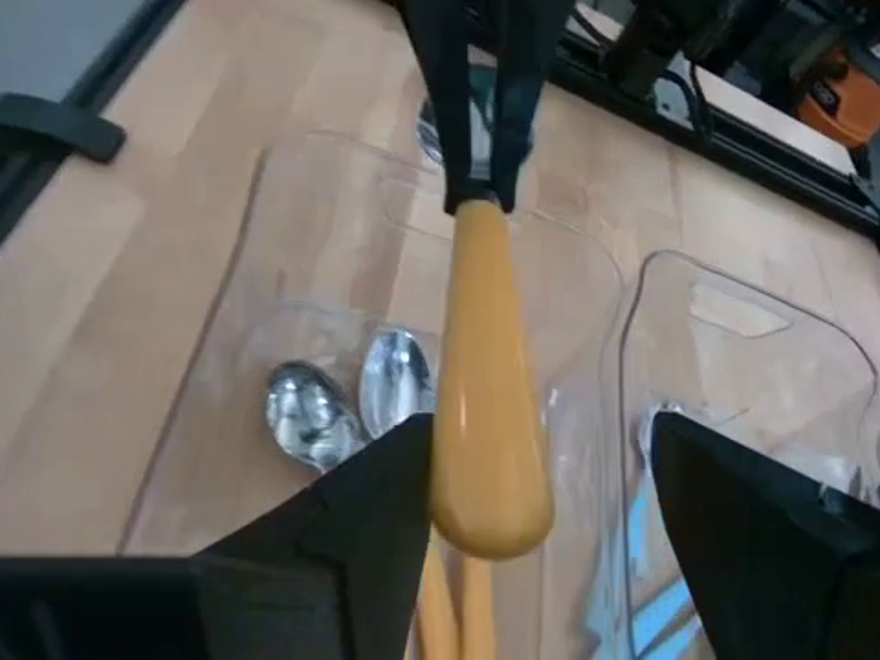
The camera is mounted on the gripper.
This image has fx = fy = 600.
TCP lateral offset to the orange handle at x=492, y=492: 1 cm to the left
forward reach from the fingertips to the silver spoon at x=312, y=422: 15 cm
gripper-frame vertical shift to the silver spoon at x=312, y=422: 8 cm down
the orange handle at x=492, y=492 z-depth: 9 cm
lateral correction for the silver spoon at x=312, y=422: Left
